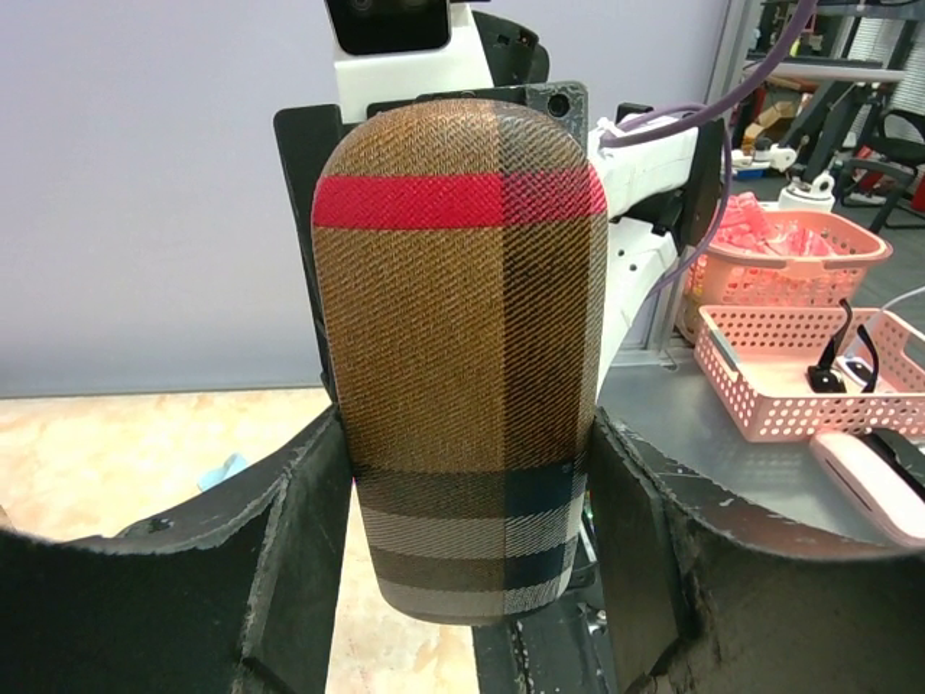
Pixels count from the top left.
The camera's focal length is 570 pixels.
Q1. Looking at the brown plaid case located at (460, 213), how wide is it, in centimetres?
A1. 5.7 centimetres

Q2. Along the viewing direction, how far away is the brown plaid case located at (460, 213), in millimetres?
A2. 102 millimetres

